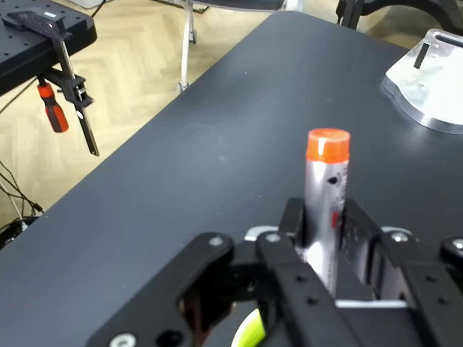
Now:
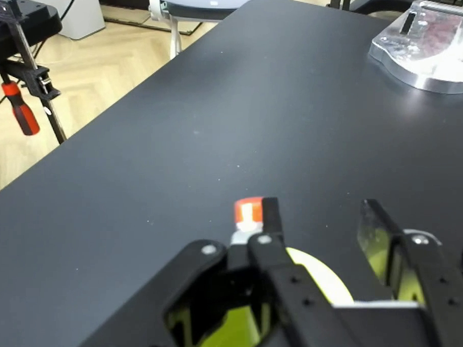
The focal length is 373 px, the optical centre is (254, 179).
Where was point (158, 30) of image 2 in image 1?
[170, 5]
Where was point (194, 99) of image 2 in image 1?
[220, 123]
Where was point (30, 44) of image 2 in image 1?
[69, 55]
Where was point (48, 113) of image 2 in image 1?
[80, 117]
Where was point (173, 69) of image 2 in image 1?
[200, 88]
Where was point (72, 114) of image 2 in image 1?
hidden
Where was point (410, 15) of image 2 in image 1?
[424, 46]
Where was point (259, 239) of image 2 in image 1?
on the gripper
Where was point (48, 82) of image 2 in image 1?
[83, 91]
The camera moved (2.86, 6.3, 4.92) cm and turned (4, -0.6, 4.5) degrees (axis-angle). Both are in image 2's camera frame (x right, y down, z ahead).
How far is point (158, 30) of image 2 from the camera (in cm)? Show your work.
Match in image 1: (170, 5)
Lens distortion: small
Corrected for the turn = (170, 5) rotated by (-4, 0.6, -4.5) degrees = (164, 43)
Parallax in y = 43 - 30 = 13 px
Pixels from centre = 43 - 179 = -136 px
Depth = (focal length * move down - pixels from centre * move ahead) / parallax = (373 * 6.3 - (-136) * 4.92) / 13 = (2349.9 - (-669.12)) / 13 = 3019.02 / 13 = 232.2 cm
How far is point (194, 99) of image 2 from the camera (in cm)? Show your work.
Match in image 1: (220, 123)
Lens distortion: small
Corrected for the turn = (220, 123) rotated by (-4, 0.6, -4.5) degrees = (221, 152)
Parallax in y = 152 - 99 = 53 px
Pixels from centre = 152 - 179 = -27 px
Depth = (focal length * move down - pixels from centre * move ahead) / parallax = (373 * 6.3 - (-27) * 4.92) / 53 = (2349.9 - (-132.84)) / 53 = 2482.74 / 53 = 46.8 cm
